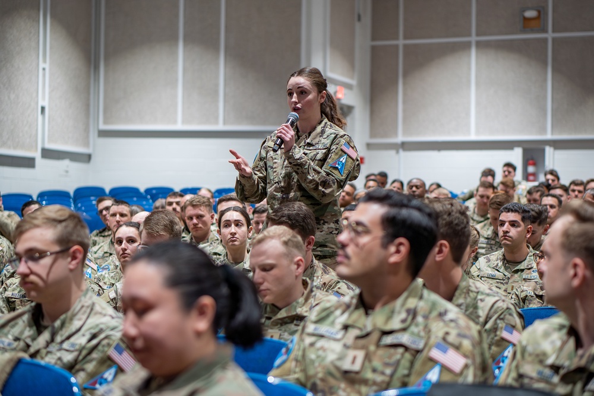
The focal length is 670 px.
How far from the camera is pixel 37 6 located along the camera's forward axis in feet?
32.2

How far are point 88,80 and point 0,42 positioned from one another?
2261 millimetres

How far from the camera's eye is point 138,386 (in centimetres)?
145

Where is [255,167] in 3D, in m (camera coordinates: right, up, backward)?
(-0.22, 0.17, -3.59)

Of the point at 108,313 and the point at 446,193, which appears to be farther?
the point at 446,193

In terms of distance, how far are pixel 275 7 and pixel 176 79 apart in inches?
80.3

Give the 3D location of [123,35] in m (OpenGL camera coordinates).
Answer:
(-2.92, 2.74, -11.29)

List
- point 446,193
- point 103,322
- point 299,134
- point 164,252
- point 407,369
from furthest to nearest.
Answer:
point 446,193 > point 299,134 > point 103,322 > point 407,369 > point 164,252

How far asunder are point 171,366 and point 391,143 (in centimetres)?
1180

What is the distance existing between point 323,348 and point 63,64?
9.84m

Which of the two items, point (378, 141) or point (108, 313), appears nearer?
point (108, 313)

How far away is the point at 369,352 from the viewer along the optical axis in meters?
1.74

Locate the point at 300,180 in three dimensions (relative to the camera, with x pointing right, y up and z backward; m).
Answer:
(0.02, 0.08, -3.19)

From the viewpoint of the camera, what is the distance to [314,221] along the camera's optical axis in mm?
3295

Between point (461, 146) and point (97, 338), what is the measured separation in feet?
36.7

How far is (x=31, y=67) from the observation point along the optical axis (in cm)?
979

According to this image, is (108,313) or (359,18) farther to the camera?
(359,18)

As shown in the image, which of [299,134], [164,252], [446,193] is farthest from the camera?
[446,193]

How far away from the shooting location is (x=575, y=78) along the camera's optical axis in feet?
39.6

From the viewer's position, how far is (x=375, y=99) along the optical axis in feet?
42.5

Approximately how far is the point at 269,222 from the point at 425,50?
398 inches

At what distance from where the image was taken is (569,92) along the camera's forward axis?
39.7 feet

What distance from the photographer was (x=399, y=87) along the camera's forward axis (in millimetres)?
12812
